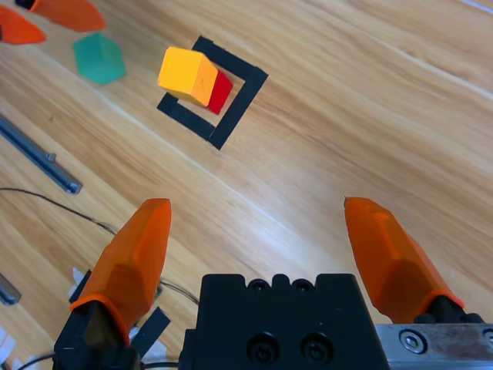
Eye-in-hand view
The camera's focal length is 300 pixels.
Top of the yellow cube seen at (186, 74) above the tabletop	8.1 centimeters
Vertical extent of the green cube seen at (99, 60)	4.0 centimeters
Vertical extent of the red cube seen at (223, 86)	3.9 centimeters
